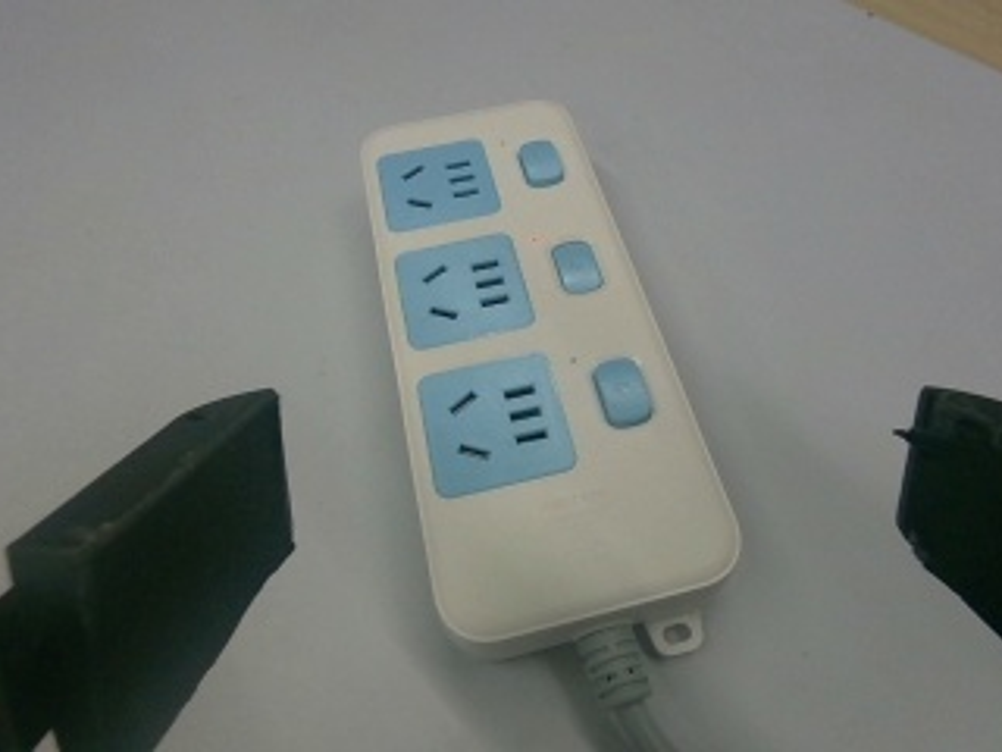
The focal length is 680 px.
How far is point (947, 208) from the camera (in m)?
0.239
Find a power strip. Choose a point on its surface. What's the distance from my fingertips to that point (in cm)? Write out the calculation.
Where the fingertips would meet: pixel (588, 415), depth ~ 11.2 cm
Power strip: pixel (577, 524), depth ~ 15.4 cm
Ahead = object depth - fingertip depth = 15.4 - 11.2 = 4.2 cm
Right of the fingertips ~ 0.1 cm
Down from the fingertips ~ 2.7 cm
Straight-line distance = sqrt(ahead**2 + right**2 + down**2) = sqrt(4.2**2 + 0.1**2 + 2.7**2) = 5.0 cm
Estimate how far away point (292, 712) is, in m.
0.162
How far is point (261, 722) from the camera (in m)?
0.161
